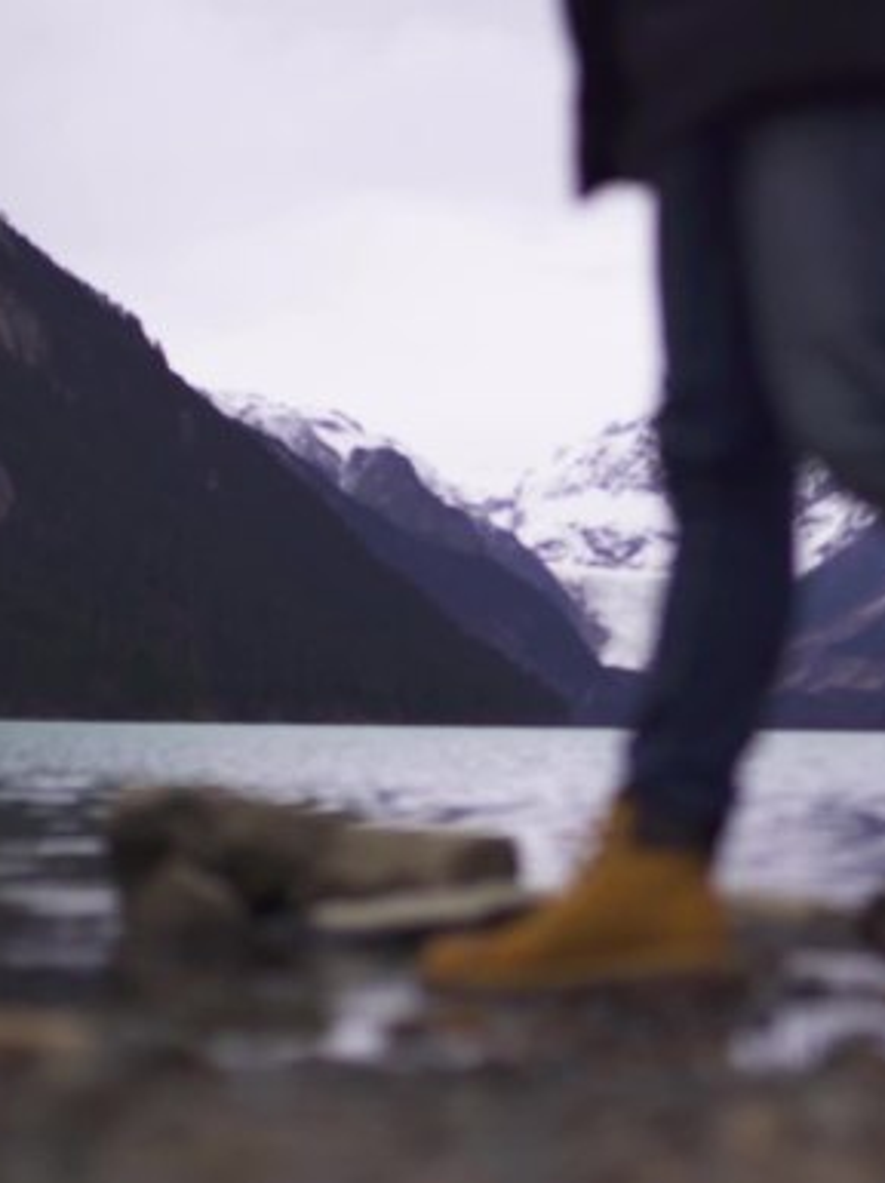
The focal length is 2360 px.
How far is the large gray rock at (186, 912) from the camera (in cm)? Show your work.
Endpoints: (122, 911), (251, 912)
Physical size ≈ 35.1 cm
Size in pixels = √((251 - 122)² + (912 - 911)²) = 129 px
Depth = focal length × physical size / size in pixels = 2360 × 35.1 / 129 = 642.1 cm
